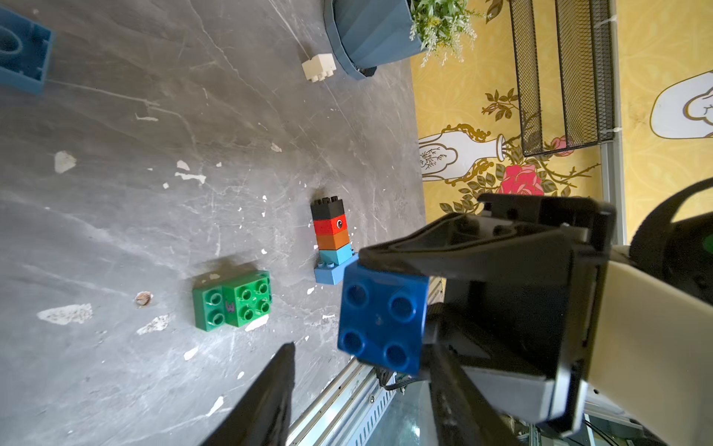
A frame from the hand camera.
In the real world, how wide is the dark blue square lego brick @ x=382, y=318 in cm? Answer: 3.2
